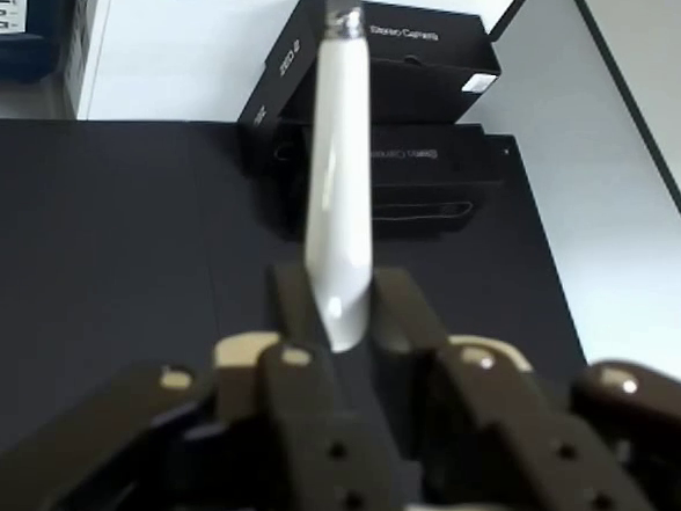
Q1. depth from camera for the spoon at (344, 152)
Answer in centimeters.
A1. 16.3 centimeters.

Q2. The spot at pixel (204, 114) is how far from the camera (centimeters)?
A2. 94.0 centimeters.

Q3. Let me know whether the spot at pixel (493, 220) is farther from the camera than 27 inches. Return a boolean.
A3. True

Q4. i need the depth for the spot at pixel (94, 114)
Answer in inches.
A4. 35.0 inches.

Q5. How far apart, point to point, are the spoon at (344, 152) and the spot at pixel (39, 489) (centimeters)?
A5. 9.0 centimeters.

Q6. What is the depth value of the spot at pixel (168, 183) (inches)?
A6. 35.7 inches.

